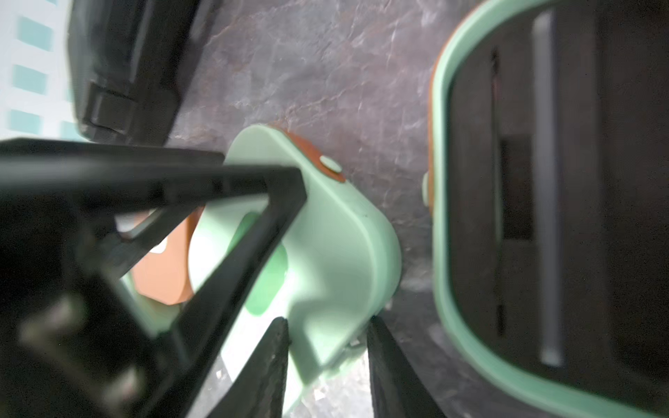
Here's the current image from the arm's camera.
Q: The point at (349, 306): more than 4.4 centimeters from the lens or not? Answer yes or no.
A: yes
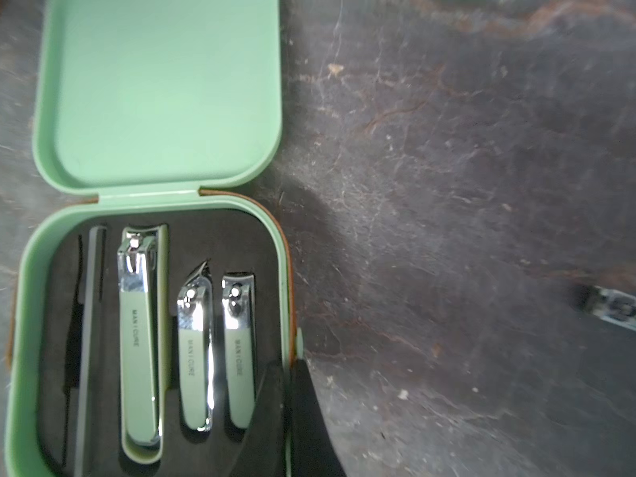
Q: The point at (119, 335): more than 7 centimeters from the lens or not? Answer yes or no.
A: yes
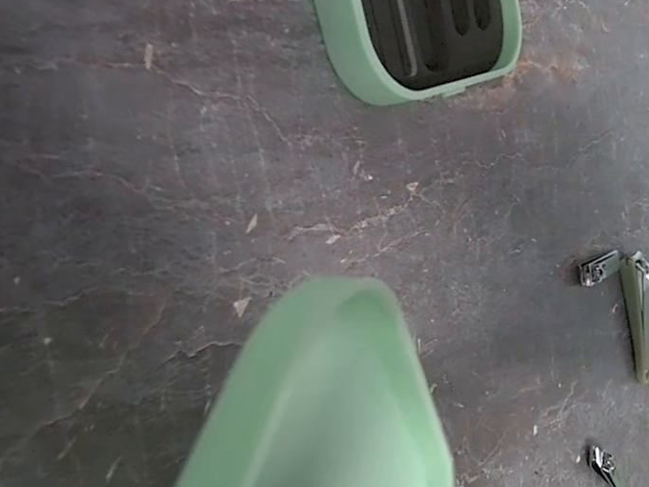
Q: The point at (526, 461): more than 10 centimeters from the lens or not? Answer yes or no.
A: yes
